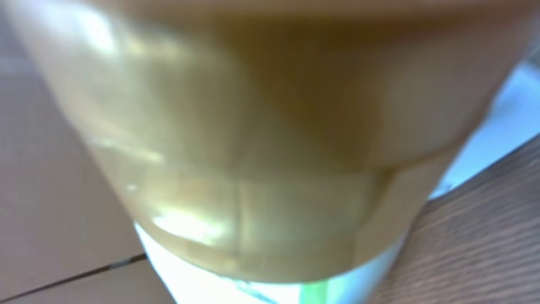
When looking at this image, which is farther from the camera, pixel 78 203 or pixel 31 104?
pixel 78 203

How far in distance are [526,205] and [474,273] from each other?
0.057 m

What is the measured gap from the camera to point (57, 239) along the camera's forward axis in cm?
35.3

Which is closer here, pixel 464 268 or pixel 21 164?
pixel 464 268

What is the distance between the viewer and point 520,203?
158 mm

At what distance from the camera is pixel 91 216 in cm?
34.3

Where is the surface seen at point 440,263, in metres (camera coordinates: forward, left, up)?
(0.196, -0.125, -0.081)

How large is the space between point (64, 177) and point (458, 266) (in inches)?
13.45

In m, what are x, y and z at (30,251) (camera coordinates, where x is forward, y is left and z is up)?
(0.347, 0.303, -0.128)

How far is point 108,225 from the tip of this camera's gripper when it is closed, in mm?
372

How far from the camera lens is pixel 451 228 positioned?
0.188 meters

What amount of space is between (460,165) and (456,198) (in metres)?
0.026

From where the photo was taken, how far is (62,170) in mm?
253

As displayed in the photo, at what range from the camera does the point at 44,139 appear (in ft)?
0.711

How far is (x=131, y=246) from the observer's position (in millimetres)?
468

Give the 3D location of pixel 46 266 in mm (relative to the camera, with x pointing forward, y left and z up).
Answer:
(402, 327, -171)

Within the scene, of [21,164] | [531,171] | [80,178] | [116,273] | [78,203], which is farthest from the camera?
[116,273]

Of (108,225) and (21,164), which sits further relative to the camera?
(108,225)

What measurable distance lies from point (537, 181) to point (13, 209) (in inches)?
16.48

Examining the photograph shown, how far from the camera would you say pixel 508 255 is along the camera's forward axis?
165 mm

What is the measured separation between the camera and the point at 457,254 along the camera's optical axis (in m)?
0.187

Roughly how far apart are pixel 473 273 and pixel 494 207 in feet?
0.159

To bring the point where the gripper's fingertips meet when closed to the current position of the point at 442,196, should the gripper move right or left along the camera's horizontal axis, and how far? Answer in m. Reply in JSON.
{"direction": "right", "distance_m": 0.123}

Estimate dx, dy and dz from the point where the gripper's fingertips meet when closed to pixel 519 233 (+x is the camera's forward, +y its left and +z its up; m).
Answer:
(0.065, -0.149, -0.014)

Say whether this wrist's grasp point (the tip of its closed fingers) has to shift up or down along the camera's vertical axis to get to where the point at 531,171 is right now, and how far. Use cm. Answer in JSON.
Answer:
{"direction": "up", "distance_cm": 2.3}

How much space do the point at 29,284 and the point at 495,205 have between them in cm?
59.9

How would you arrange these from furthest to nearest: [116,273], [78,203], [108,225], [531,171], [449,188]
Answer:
[116,273], [108,225], [78,203], [449,188], [531,171]
